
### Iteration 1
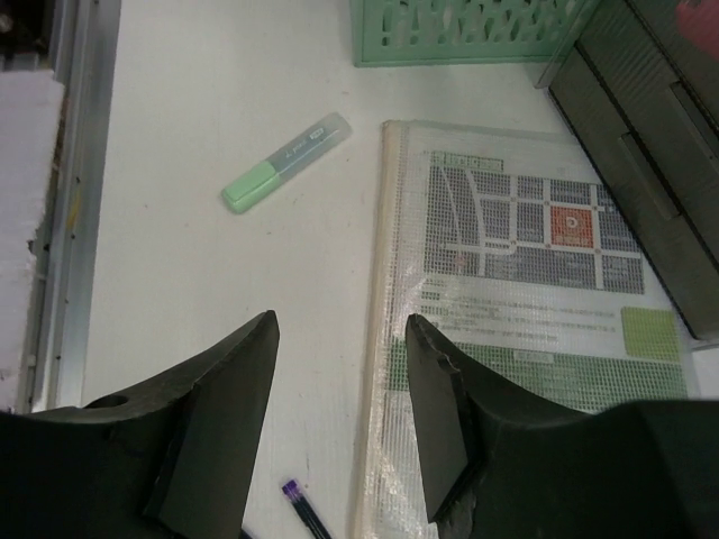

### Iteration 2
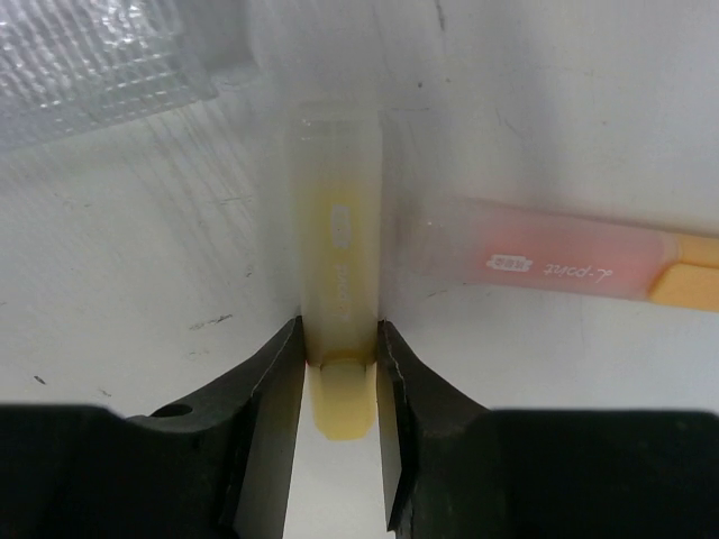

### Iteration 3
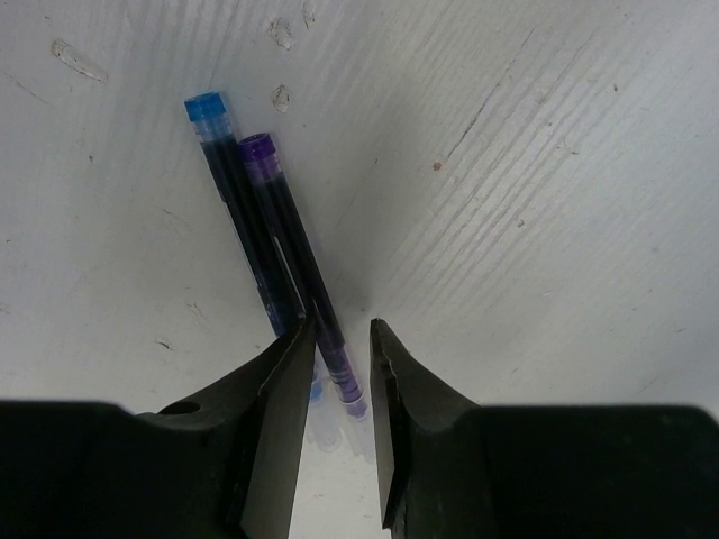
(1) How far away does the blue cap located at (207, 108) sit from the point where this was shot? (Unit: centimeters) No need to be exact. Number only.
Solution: 11
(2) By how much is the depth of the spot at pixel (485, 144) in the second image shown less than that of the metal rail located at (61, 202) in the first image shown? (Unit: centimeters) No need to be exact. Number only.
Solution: 24
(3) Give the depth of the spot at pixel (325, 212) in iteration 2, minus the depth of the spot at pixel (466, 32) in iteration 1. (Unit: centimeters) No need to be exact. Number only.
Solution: -25
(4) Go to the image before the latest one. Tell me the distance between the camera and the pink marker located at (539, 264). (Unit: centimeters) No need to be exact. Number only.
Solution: 13
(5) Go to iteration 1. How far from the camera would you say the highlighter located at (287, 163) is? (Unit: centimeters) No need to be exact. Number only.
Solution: 35
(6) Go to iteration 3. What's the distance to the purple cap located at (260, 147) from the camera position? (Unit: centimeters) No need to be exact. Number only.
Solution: 12
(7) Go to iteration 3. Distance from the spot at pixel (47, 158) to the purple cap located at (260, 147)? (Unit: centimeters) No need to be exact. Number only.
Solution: 6
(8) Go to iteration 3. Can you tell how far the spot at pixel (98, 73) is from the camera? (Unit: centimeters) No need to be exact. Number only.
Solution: 11
